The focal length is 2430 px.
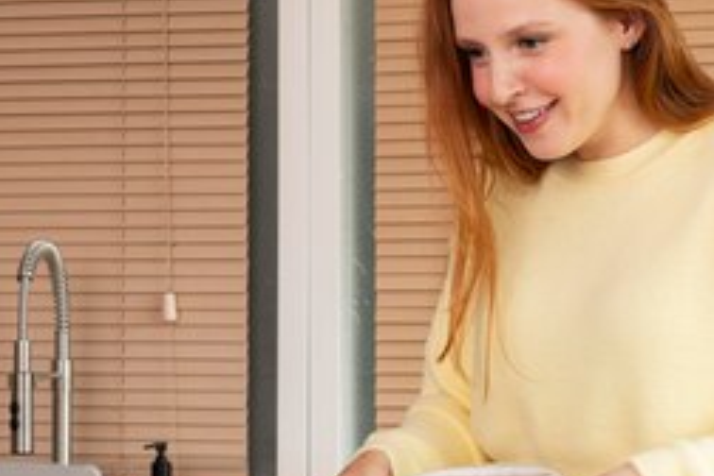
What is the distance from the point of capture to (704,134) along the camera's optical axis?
2102 millimetres

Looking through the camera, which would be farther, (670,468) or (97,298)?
(97,298)

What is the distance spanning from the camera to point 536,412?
2.11 metres

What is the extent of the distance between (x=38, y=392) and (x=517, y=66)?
1747mm

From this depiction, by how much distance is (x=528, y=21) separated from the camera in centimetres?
205

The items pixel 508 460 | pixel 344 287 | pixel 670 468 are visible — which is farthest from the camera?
pixel 344 287

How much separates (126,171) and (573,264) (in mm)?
1601

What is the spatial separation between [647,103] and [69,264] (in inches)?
65.5

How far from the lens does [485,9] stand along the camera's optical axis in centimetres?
205

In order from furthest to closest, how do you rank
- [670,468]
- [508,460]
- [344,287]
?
1. [344,287]
2. [508,460]
3. [670,468]

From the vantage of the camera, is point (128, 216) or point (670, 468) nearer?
point (670, 468)

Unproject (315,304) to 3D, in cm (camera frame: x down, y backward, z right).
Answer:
(10, -357, -6)

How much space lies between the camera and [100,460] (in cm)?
363

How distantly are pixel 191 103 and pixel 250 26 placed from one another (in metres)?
0.15

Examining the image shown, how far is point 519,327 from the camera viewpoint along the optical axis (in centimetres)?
213

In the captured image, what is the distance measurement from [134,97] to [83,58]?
102 millimetres

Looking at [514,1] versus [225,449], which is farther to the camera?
[225,449]

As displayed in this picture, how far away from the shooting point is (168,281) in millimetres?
3604

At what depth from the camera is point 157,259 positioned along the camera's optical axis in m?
3.61

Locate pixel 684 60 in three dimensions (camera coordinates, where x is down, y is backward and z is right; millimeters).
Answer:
(-154, -2134, 285)

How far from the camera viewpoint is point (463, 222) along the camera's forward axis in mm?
2175

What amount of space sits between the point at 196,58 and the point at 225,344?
43cm

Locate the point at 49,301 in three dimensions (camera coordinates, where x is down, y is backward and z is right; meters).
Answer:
(0.10, -3.64, -0.46)
